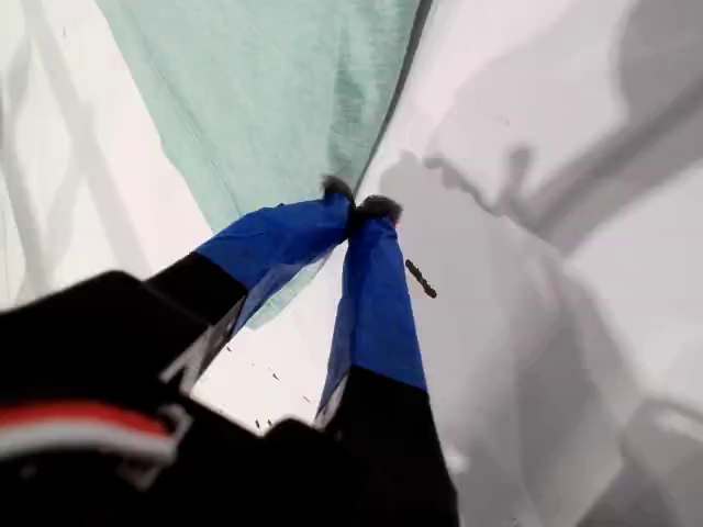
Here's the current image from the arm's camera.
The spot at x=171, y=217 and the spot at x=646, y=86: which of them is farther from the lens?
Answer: The spot at x=171, y=217
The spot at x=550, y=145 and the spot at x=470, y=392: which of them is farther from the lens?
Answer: The spot at x=470, y=392
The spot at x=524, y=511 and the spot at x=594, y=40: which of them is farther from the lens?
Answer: The spot at x=524, y=511
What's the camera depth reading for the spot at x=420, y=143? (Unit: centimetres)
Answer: 18.3 centimeters
